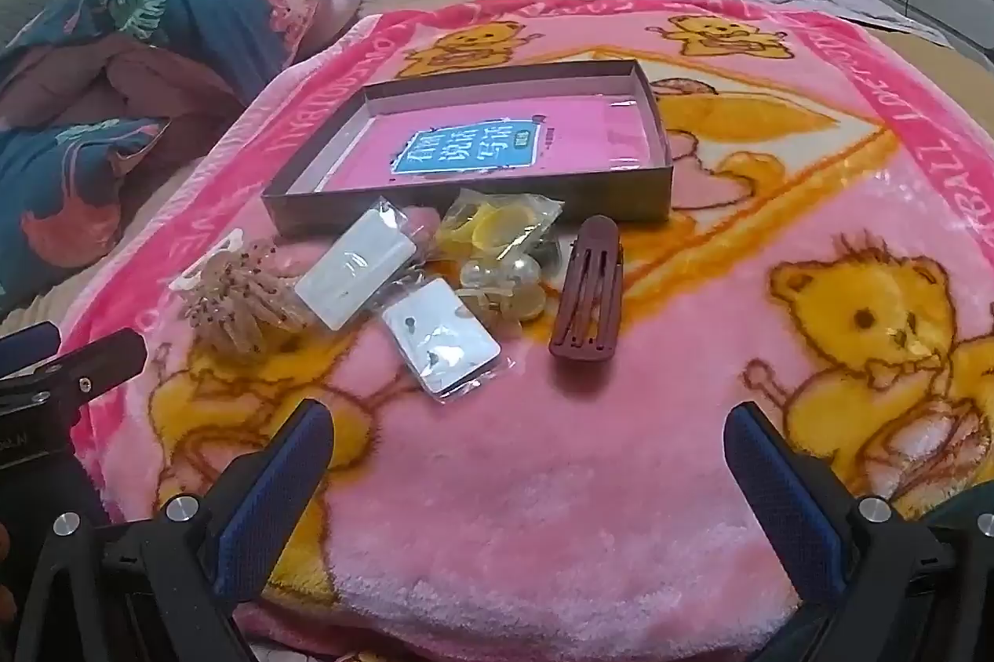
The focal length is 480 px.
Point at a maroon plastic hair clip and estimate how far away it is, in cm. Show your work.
Position in the image: (596, 265)
Opposite edges: (564, 283), (621, 296)
Apparent size = sqrt((621 - 564)**2 + (296 - 283)**2) = 58 px
Physical size ~ 3.2 cm
Depth = focal length * physical size / apparent size = 480 * 3.2 / 58 = 26.5 cm
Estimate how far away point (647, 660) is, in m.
0.161
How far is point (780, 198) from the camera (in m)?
0.319
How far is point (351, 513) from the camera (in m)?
0.201
